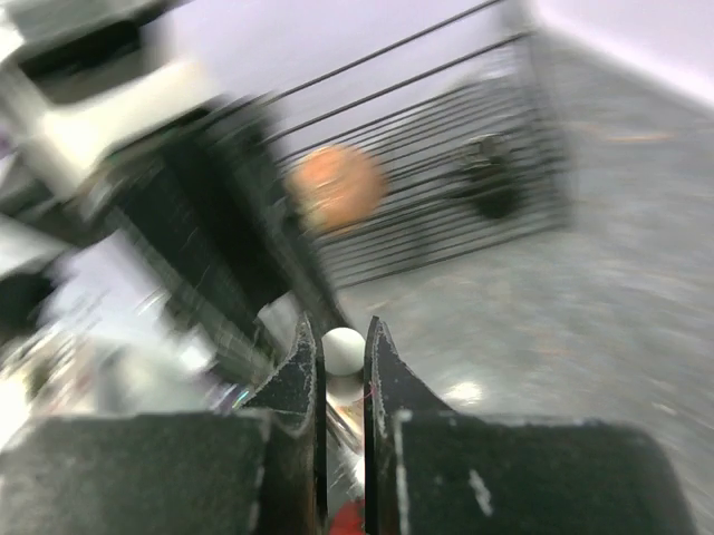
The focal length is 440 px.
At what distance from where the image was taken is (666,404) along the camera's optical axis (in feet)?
1.58

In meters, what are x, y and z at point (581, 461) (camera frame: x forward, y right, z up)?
(0.033, 0.017, -0.015)

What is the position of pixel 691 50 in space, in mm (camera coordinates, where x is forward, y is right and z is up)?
(612, 476, 308)

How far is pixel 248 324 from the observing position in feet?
0.56

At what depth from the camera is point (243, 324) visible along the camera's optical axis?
168mm

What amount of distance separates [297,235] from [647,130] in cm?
67.0

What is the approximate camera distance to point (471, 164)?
0.58 meters

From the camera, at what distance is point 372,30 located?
0.75 m

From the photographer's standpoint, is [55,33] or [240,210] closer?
[55,33]

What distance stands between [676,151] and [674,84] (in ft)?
0.41

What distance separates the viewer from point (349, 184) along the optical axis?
0.55m

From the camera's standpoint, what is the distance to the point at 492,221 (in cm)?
66.4

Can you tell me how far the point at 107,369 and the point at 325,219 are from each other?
59.4 centimetres

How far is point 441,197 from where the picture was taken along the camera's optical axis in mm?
690

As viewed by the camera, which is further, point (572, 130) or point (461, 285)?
point (572, 130)

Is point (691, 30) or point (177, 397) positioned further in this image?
point (177, 397)

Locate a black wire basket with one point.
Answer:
(446, 201)

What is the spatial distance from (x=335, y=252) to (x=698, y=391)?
0.53 metres
